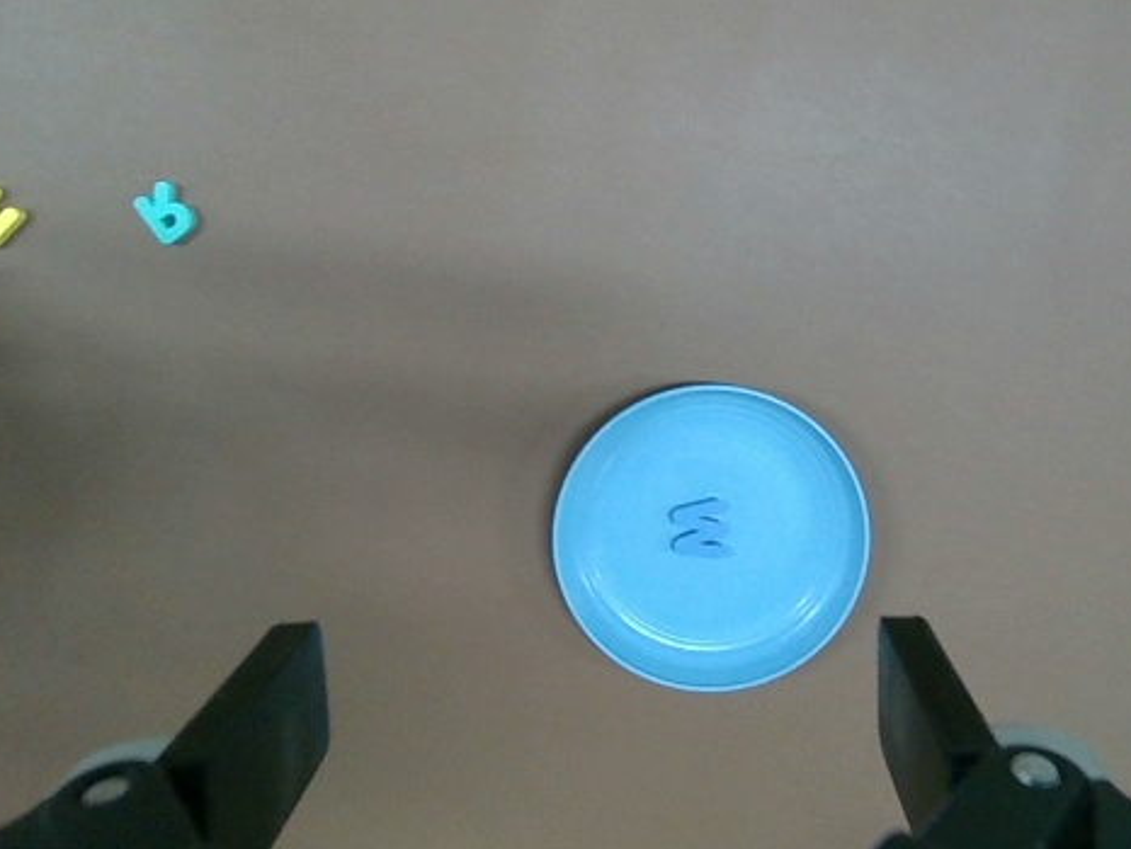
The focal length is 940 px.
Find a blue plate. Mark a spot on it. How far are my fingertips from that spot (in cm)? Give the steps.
Where the fingertips would meet: at (603, 632), depth ~ 16.4 cm
Blue plate: at (712, 522), depth ~ 60.0 cm
Forward = object depth - fingertip depth = 60.0 - 16.4 = 43.6 cm
Right of the fingertips ~ 4.1 cm
Down from the fingertips ~ 8.9 cm
Total distance = sqrt(forward**2 + right**2 + down**2) = sqrt(43.6**2 + 4.1**2 + 8.9**2) = 44.7 cm
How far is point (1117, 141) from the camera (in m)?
0.587
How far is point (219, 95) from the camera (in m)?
0.582
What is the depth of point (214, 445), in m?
0.602
